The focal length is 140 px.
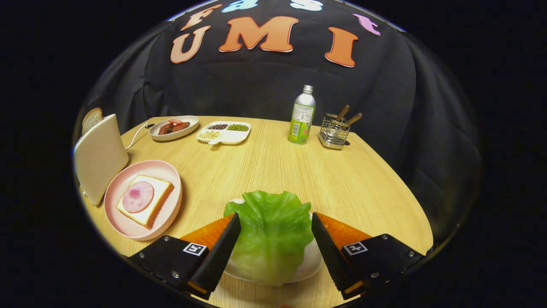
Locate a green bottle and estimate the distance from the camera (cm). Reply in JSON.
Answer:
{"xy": [302, 115], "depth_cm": 37.7}

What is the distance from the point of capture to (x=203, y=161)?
1.011 ft

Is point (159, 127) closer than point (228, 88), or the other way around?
point (159, 127)

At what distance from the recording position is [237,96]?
2.085 ft

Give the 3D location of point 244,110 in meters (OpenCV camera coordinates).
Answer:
(-0.171, -0.301, 0.681)

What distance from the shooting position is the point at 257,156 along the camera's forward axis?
353mm

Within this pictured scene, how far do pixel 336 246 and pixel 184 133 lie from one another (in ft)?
1.65

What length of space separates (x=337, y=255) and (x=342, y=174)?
0.931ft

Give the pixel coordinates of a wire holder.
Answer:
(334, 131)

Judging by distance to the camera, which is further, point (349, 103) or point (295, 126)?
point (349, 103)

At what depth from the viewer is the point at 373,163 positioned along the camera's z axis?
0.39 metres

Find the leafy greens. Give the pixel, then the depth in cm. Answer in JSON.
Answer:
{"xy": [273, 231], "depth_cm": 15.8}

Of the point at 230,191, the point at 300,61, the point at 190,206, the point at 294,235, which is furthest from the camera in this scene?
the point at 300,61

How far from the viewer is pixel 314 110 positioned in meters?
0.37

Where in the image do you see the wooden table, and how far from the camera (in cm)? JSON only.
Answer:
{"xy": [273, 171], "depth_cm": 30.7}

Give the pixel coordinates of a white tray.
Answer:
[310, 265]

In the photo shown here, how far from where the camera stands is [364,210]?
8.60 inches

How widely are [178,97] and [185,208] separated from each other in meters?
0.87

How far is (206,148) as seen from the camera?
36.0 cm

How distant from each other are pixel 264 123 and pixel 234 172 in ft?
1.24

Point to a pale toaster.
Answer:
(100, 158)

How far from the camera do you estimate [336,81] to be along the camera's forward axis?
53.4cm

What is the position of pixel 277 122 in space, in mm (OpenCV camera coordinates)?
(2, -203, 640)
